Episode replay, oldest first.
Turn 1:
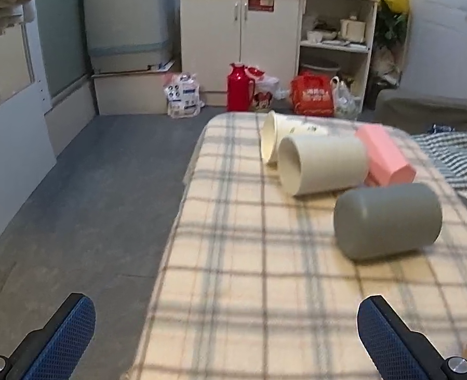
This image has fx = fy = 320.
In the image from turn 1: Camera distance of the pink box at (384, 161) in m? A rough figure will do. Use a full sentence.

The range from the camera to the pink box at (384, 161) is 0.4 meters.

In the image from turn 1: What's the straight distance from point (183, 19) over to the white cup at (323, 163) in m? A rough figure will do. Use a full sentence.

The white cup at (323, 163) lies at a distance from point (183, 19) of about 1.7 meters.

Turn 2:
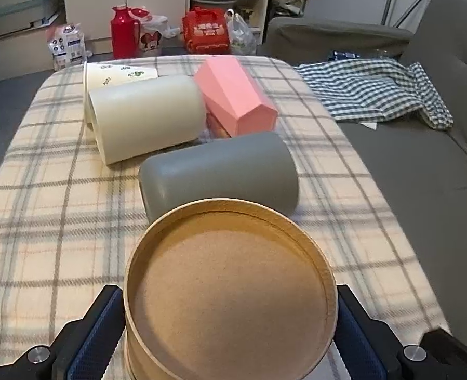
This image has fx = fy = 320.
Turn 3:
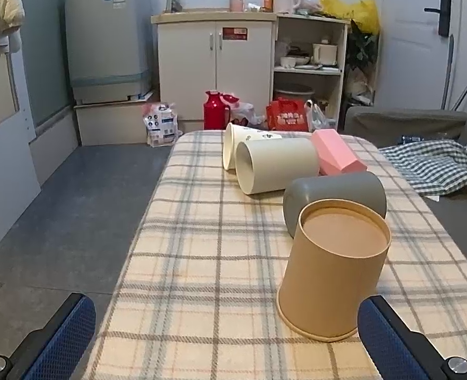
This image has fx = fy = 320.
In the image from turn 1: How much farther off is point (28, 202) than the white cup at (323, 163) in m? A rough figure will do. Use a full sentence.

How much farther point (28, 202) is than the white cup at (323, 163) from the camera: 0.8 meters.

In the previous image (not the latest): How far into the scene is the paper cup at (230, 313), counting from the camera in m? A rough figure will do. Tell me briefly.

The depth at the paper cup at (230, 313) is 0.1 meters.

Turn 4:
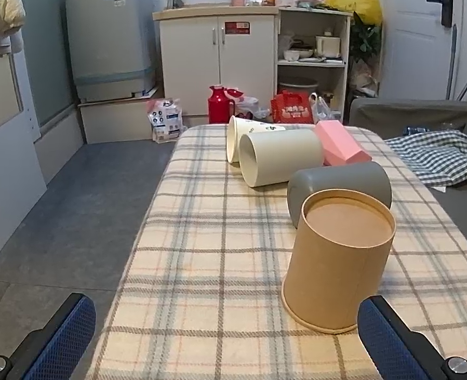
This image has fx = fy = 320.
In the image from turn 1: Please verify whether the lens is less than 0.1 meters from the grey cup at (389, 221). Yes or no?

No.

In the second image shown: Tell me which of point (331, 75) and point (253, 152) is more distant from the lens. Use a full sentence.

Between point (331, 75) and point (253, 152), the greater distance from the camera belongs to point (331, 75).

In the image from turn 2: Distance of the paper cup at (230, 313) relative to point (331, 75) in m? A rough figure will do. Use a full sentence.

Point (331, 75) and the paper cup at (230, 313) sit about 0.9 meters from each other.

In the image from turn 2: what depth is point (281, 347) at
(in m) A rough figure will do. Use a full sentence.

The distance from the camera to point (281, 347) comes out to 0.1 meters.

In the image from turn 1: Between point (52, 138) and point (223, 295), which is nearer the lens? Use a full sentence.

Looking at point (223, 295) and point (52, 138), what sits nearer the lens is point (223, 295).

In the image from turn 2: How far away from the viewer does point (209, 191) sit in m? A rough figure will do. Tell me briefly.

The range from the camera to point (209, 191) is 0.2 meters.

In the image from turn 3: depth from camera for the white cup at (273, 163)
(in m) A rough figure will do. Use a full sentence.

Measured from the camera, the white cup at (273, 163) is 0.4 meters away.

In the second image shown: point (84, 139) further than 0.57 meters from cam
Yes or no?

No.

